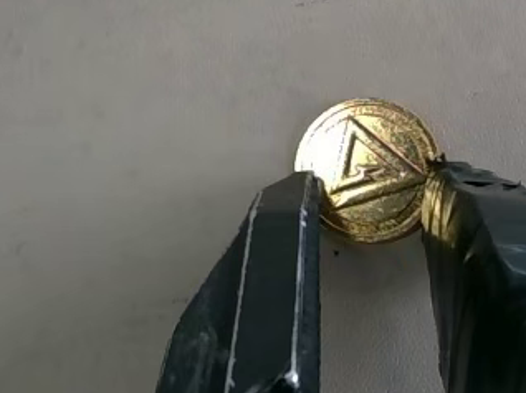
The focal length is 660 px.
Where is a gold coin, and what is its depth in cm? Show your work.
Position in the image: (364, 164)
Edges: (342, 234), (386, 101)
Apparent span = √((386 − 342)² + (234 − 101)²) = 140 px
Physical span ≈ 2.3 cm
Depth = focal length × physical span / apparent span = 660 × 2.3 / 140 = 10.8 cm
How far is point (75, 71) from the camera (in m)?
0.12
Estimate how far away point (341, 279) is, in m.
0.10
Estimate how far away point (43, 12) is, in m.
0.12
